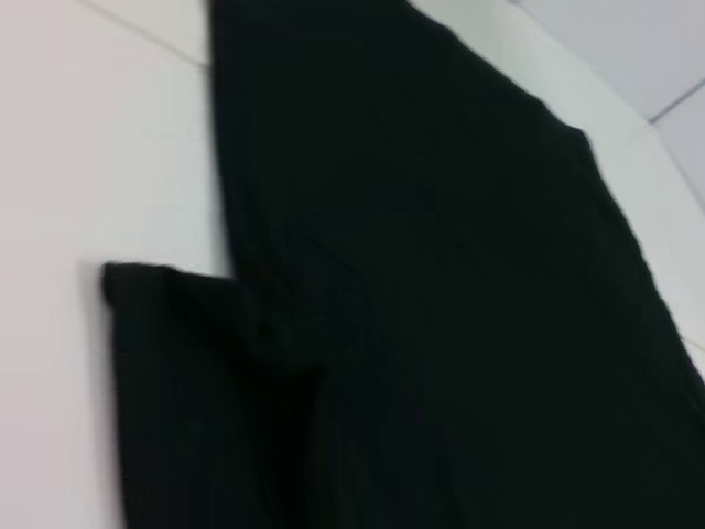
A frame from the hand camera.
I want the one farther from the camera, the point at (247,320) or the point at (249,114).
The point at (249,114).
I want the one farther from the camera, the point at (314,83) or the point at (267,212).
The point at (314,83).
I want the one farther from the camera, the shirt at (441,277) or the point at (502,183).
The point at (502,183).
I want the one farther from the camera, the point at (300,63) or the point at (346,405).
The point at (300,63).
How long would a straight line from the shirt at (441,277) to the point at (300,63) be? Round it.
~17 cm.
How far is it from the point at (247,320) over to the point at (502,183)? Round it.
~34 cm.
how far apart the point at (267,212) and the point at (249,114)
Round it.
~7 cm.
